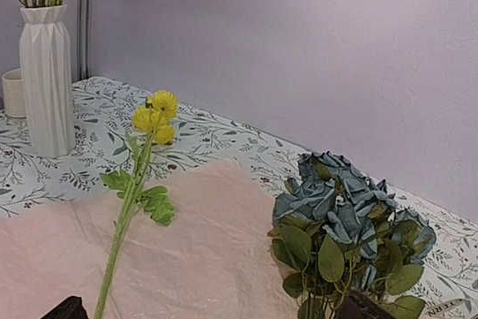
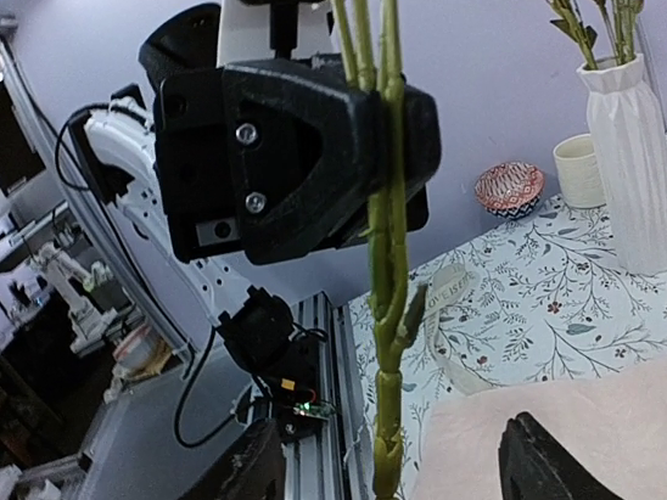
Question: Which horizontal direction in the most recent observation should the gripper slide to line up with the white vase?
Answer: Right.

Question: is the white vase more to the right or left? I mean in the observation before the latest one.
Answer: Left.

